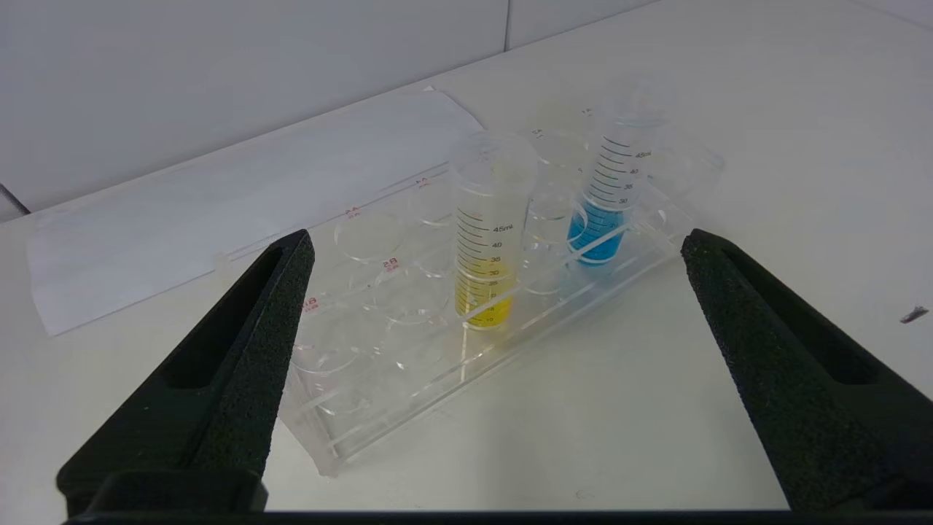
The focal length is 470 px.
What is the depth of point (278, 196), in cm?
31.9
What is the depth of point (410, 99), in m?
0.393
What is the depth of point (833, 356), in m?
0.079
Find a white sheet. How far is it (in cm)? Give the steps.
Pixel: (218, 196)
Edge pixels: (30, 281), (463, 108)
Size in the image = sqrt((463 - 30)^2 + (281 - 108)^2) = 466 px
Physical size: about 30.9 cm
Depth = focal length * physical size / size in the image = 470 * 30.9 / 466 = 31.2 cm
